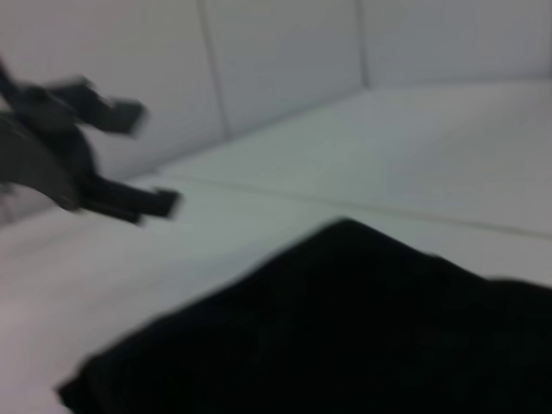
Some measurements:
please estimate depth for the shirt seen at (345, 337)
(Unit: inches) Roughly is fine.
13

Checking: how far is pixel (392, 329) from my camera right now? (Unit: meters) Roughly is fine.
0.33

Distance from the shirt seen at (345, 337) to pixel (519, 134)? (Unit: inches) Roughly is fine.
19

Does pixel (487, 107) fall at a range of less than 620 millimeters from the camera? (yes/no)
no

